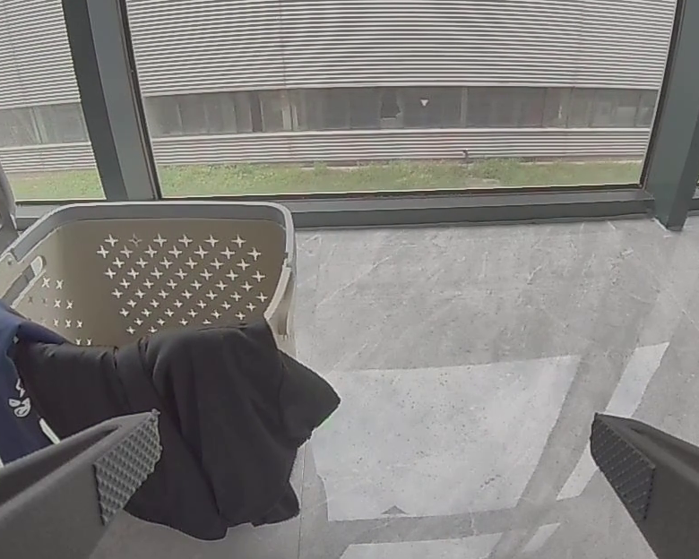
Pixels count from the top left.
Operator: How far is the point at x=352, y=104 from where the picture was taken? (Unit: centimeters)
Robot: Its depth is about 110.4 cm.
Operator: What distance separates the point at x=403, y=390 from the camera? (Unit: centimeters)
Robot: Maybe 80.8 cm.
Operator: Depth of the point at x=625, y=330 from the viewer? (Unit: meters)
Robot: It's about 0.880 m away.
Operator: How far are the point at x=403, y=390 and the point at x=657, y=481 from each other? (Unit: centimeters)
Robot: Best guess: 74.0 cm.
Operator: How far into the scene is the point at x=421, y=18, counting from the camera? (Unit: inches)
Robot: Its depth is about 38.1 in.
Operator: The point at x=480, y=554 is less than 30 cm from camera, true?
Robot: No.
